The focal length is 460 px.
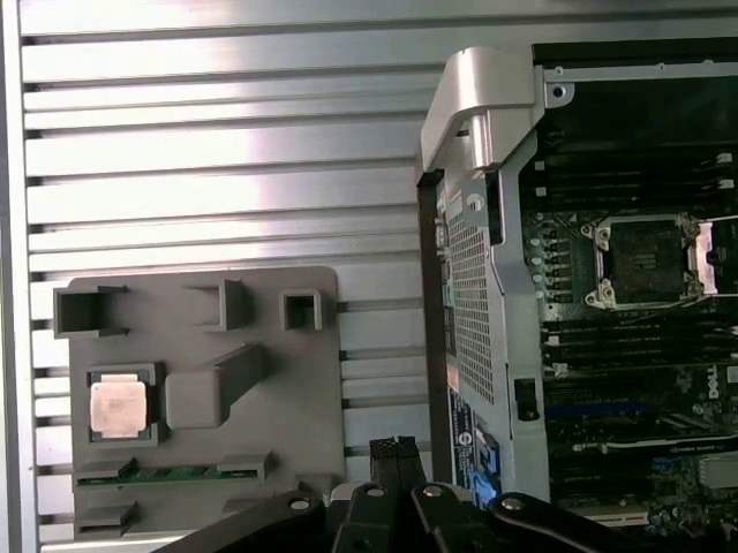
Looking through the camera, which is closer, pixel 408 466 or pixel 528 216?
pixel 408 466

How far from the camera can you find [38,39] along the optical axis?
0.38 meters

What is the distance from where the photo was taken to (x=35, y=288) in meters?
0.38

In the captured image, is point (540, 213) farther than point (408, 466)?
Yes

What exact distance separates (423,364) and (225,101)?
276 mm

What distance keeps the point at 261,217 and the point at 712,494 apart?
1.406 ft

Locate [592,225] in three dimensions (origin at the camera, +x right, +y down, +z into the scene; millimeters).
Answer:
(180, -45, 364)

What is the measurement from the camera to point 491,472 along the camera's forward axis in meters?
0.23

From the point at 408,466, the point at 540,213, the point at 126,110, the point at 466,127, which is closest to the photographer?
the point at 408,466

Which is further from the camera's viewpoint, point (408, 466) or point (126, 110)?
point (126, 110)

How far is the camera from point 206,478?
0.34 meters

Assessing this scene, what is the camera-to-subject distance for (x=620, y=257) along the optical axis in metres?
0.36

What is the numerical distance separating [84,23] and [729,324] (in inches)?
23.11

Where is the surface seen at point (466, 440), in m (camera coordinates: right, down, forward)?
(0.079, 0.126, 0.361)

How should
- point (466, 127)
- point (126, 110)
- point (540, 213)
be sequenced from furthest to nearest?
point (126, 110) → point (540, 213) → point (466, 127)

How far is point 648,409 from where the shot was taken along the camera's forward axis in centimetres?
34.9

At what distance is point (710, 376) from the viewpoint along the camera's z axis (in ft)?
1.20

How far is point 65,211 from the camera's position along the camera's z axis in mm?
378

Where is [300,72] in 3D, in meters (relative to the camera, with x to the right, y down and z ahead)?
(-0.056, -0.177, 0.386)

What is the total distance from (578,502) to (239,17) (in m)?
0.49

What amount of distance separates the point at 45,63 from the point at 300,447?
1.265ft

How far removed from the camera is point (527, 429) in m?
0.21

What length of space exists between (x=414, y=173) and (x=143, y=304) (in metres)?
0.25
